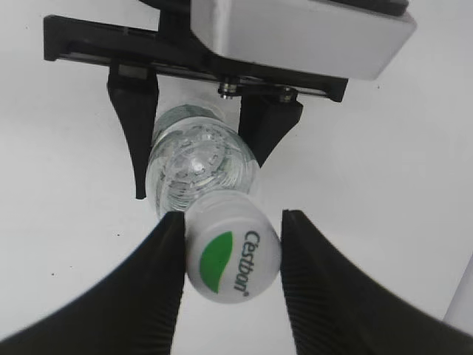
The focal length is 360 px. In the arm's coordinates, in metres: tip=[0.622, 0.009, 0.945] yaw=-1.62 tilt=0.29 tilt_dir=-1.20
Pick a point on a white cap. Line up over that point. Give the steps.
White cap: pixel (233, 255)
Going straight down, the gripper lands at: (234, 240)
Error right in the image ≈ -0.004 m
Error up in the image ≈ 0.001 m
Image right, in the arm's axes = (cos(yaw), sin(yaw)) = (cos(-1.62), sin(-1.62)) = (-0.049, -0.999)
Image up, in the arm's axes = (-sin(yaw), cos(yaw)) = (0.999, -0.049)
Move = error right × image right + error up × image up = -0.004 × (-0.049, -0.999) + 0.001 × (0.999, -0.049) = (0.001, 0.004) m
Goal = tip + move = (0.622, 0.009) + (0.001, 0.004) = (0.623, 0.013) m
Length of the move = √(0.001² + 0.004²) = 0.004 m
Already lined up (within 0.02 m)? 0.004 < 0.02, so yes
